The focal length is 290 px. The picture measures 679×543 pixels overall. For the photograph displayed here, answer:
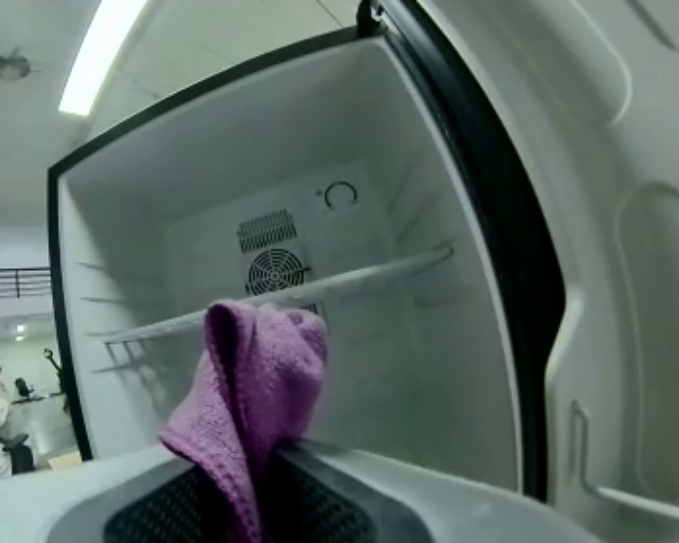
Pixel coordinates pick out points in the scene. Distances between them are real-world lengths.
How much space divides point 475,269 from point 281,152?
0.889ft

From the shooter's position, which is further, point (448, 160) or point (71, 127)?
point (71, 127)

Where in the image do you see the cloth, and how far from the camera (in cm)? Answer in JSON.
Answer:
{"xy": [253, 405], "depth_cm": 8.5}

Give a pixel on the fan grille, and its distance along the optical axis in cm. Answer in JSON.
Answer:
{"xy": [273, 273], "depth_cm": 42.3}

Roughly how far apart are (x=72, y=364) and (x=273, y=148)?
0.342 metres

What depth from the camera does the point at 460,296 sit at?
266 mm

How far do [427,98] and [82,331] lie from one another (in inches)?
15.13

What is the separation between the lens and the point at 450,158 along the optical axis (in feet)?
0.743

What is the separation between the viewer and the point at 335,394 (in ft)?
1.326

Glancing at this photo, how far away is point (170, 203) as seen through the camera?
380 mm

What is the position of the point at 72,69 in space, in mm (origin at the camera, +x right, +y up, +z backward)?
(-1274, 1110, -952)

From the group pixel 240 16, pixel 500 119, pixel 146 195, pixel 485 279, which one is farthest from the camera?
pixel 240 16

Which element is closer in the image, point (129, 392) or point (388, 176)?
point (129, 392)

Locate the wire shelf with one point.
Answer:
(372,273)

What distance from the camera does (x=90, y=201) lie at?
0.884 feet

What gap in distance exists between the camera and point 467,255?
23.7cm

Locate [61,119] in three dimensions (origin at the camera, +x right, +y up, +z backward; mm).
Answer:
(-1967, 1216, -1436)

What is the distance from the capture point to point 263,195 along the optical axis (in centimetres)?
44.4

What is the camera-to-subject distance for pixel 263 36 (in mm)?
1689

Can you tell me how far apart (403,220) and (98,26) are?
1646mm
